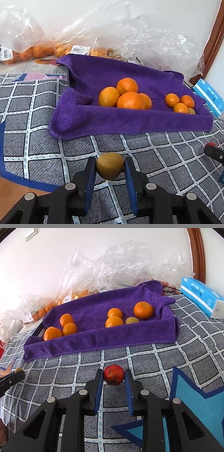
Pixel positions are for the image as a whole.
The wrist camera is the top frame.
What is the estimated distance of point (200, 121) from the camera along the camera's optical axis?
24.6 centimetres

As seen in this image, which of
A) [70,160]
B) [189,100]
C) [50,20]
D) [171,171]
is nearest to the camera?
[70,160]

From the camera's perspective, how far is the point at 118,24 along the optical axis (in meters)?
0.375

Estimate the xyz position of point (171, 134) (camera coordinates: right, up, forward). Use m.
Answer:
(0.106, -0.039, 0.220)

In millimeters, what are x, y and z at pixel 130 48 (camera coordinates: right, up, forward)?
(57, 197, 381)

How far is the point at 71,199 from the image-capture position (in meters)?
0.063

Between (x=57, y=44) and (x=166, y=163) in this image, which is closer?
(x=166, y=163)

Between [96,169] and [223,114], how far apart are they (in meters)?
0.476

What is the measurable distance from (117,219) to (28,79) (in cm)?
27.1

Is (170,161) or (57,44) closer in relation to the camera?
(170,161)

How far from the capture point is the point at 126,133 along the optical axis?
0.187 meters

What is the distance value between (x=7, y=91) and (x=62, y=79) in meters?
0.113

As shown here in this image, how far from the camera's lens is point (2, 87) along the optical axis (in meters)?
0.188

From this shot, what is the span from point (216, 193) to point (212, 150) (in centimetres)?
7.3

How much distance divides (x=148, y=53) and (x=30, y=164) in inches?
16.29

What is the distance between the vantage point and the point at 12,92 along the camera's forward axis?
0.185 m

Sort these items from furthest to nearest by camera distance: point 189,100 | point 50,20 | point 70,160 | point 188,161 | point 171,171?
point 50,20, point 189,100, point 188,161, point 171,171, point 70,160

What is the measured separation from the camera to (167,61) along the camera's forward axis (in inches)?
16.25

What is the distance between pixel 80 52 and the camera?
0.355 m

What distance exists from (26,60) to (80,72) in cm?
16.4

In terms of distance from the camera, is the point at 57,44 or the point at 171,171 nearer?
the point at 171,171

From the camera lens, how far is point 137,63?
1.306ft

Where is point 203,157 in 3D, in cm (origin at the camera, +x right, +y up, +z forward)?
(16.8, -7.9, 19.7)
